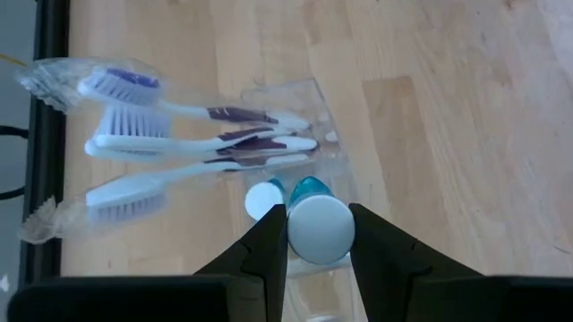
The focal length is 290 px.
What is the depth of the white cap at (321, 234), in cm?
8.8
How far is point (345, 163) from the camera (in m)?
0.26
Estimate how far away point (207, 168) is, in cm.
14.5
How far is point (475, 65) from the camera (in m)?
0.27
